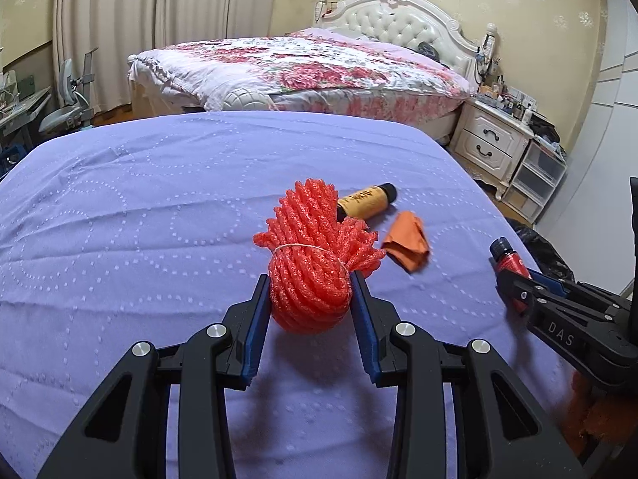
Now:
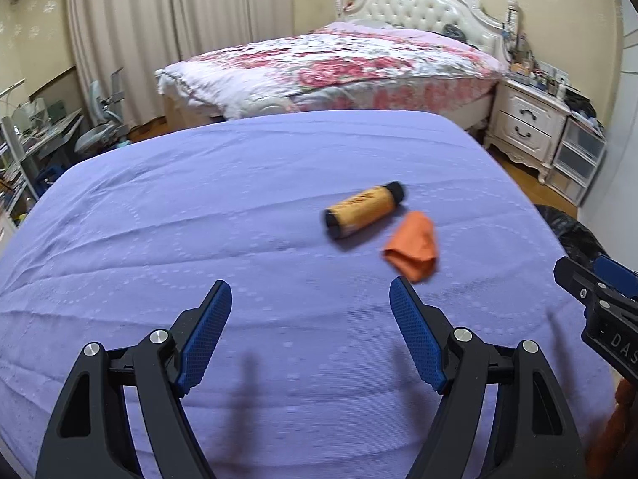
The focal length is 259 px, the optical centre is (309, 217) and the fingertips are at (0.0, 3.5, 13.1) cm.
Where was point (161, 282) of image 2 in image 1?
[158, 268]
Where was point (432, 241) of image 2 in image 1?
[424, 237]
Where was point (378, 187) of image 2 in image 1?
[375, 187]
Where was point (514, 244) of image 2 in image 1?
[489, 245]
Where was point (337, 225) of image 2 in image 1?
[344, 217]
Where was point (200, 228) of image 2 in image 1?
[197, 214]
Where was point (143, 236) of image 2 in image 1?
[132, 220]
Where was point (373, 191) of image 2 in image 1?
[371, 190]
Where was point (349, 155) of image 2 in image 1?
[340, 156]
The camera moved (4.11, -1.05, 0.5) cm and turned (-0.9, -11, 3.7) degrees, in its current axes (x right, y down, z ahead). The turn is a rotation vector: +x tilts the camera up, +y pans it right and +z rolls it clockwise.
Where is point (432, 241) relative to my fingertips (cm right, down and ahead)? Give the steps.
Match in image 1: (424, 237)
Lens distortion: small
Corrected for the turn = (424, 237) rotated by (0.9, 11, -3.7) degrees = (491, 225)
Disparity in x = 491 - 432 = 59 px
Pixels from centre = 491 - 309 = 182 px
Depth = (focal length × move right - pixels from centre × move ahead) / disparity = (259 × 4.11 - 182 × 0.5) / 59 = (1064.49 - 91) / 59 = 973.49 / 59 = 16.5 cm
Right of the camera ≈ 8.6 cm
Down from the camera ≈ 1.7 cm
From the fingertips = (right, down, depth) - fingertips = (8.6, 1.7, 16.5) - (0.0, 3.5, 13.1) = (8.6, -1.8, 3.4) cm
If I closed now, would that point be between the fingertips? no
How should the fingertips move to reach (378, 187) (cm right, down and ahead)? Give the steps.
Match in image 1: (375, 187)
Lens distortion: small
Corrected for the turn = (375, 187) rotated by (0.9, 11, -3.7) degrees = (429, 174)
Disparity in x = 429 - 378 = 51 px
Pixels from centre = 429 - 309 = 120 px
Depth = (focal length × move right - pixels from centre × move ahead) / disparity = (259 × 4.11 - 120 × 0.5) / 51 = (1064.49 - 60) / 51 = 1004.49 / 51 = 19.7 cm
Right of the camera = (x - centre x) × depth / focal length = (378 - 309) × 19.7 / 259 = 5.2 cm
Down from the camera = (y - centre y) × depth / focal length = (187 - 217) × 19.7 / 259 = -2.3 cm
From the fingertips = (right, down, depth) - fingertips = (5.2, -2.3, 19.7) - (0.0, 3.5, 13.1) = (5.2, -5.8, 6.6) cm
If I closed now, would that point be between the fingertips? no
